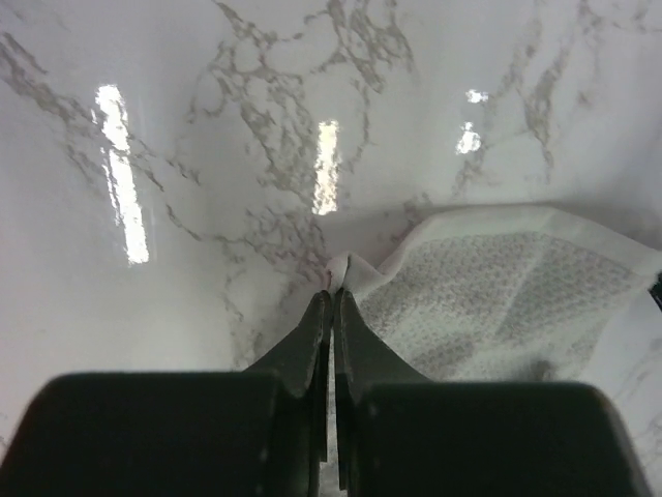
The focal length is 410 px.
Pixel x=170, y=240 is how far from the camera? -> 5.6 inches.
Depth-wise, which is further back, the cloth seen at x=497, y=300 or pixel x=298, y=261? -> The cloth seen at x=497, y=300.
How long would a straight line from pixel x=126, y=292 to the cloth seen at x=497, y=300 be? -> 6.3 inches.
Would pixel x=289, y=127 be farther from the viewpoint than pixel x=453, y=230? -> No.
Give me the depth of pixel x=126, y=292. -> 5.8 inches.
